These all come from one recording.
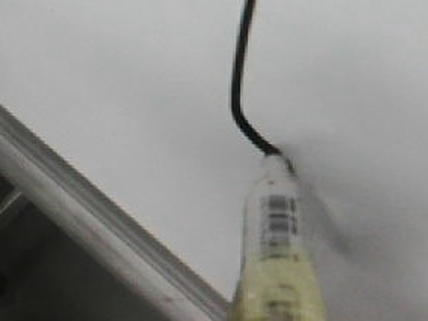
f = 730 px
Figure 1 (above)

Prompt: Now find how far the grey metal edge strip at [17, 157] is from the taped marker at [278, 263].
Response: 13.3 centimetres.

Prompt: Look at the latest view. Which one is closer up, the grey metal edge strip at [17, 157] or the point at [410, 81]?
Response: The point at [410, 81].

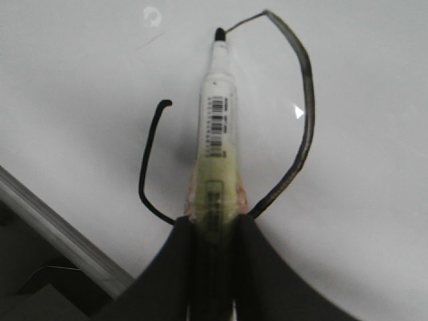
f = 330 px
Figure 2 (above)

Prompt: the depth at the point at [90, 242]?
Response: 20.2 centimetres.

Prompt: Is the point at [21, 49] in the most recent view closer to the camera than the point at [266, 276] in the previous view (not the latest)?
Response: No.

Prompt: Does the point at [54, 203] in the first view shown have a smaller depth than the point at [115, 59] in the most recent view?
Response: No.

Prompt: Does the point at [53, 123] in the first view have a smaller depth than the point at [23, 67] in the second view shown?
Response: No.

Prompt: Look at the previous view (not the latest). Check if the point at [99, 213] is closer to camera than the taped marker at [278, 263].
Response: No.

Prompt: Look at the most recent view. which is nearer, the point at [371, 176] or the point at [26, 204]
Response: The point at [371, 176].

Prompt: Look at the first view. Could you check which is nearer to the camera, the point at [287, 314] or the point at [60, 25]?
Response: The point at [287, 314].

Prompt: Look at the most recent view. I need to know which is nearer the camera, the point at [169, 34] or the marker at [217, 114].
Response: The marker at [217, 114].

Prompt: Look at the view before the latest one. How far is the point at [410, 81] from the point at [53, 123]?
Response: 11.5 centimetres.

